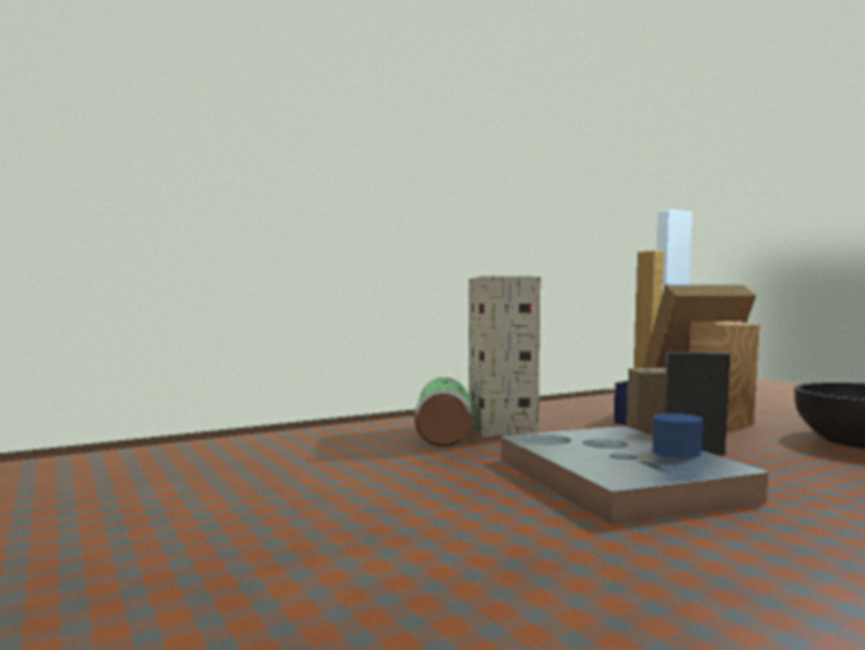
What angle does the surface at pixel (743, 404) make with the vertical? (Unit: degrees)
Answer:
0°
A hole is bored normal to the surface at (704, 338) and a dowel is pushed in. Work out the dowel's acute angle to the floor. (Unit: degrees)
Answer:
0°
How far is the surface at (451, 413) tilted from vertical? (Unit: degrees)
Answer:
0°
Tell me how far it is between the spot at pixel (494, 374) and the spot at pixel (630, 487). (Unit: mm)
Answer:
313mm
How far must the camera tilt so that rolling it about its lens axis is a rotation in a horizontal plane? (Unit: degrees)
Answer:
88°
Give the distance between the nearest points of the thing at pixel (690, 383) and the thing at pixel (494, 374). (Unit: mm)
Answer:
150mm
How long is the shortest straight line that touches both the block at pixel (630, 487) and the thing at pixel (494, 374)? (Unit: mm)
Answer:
98mm
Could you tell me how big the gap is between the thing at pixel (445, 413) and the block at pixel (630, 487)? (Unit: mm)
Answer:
67mm
